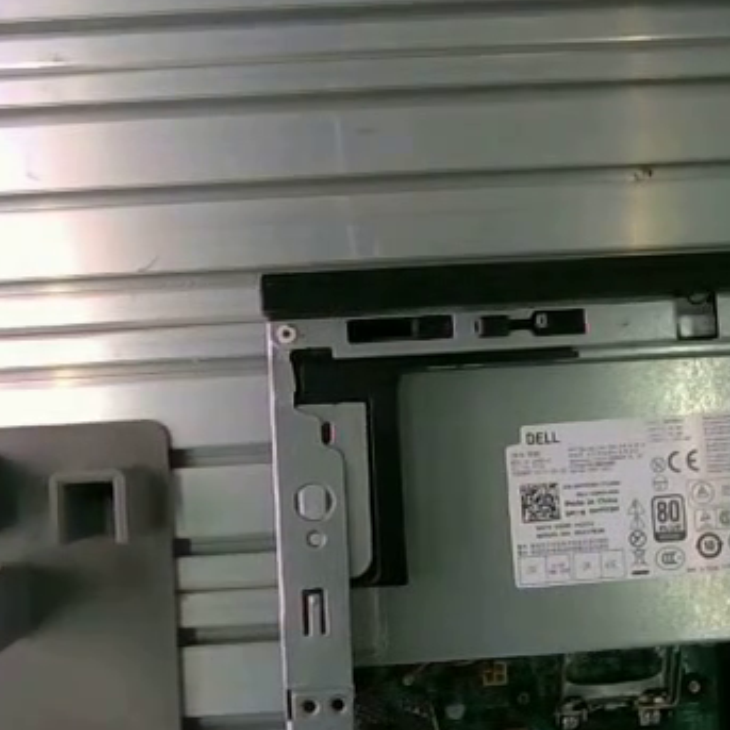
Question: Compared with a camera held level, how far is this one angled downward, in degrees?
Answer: 85°

